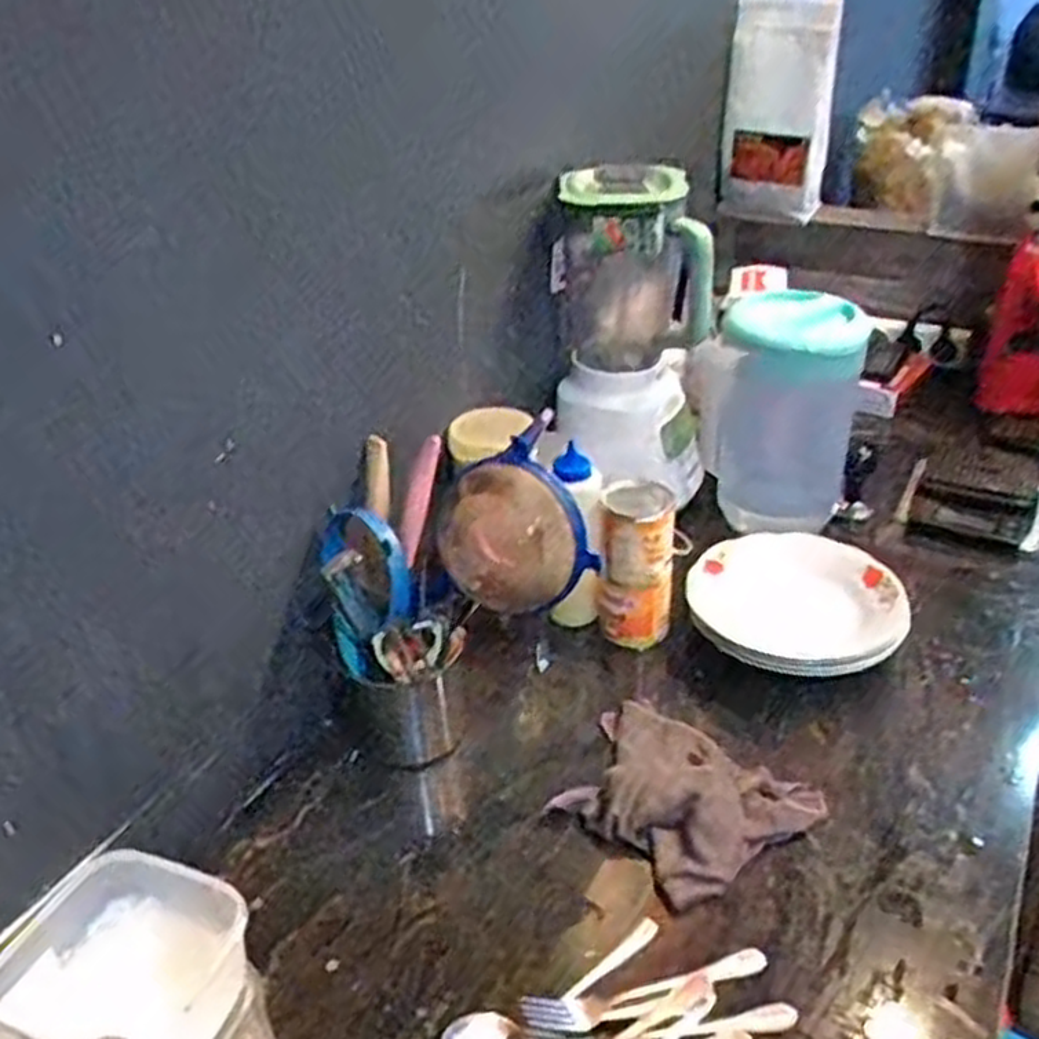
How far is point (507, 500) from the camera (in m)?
0.773
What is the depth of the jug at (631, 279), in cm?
111.6
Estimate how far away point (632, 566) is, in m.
0.965
